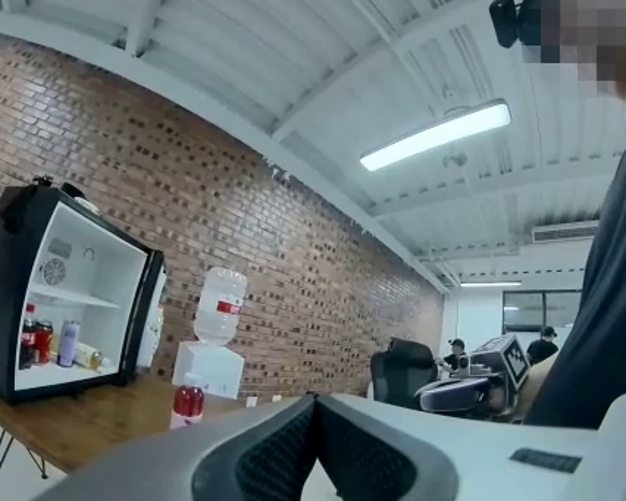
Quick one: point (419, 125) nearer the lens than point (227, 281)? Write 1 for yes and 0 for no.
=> 0
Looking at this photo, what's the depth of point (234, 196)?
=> 5.8 feet
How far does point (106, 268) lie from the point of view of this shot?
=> 2.1 feet
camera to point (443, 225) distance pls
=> 10.3 feet
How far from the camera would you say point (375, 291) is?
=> 9.5 feet
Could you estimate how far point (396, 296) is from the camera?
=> 10.8 feet
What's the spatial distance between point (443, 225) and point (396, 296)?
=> 4.3 feet
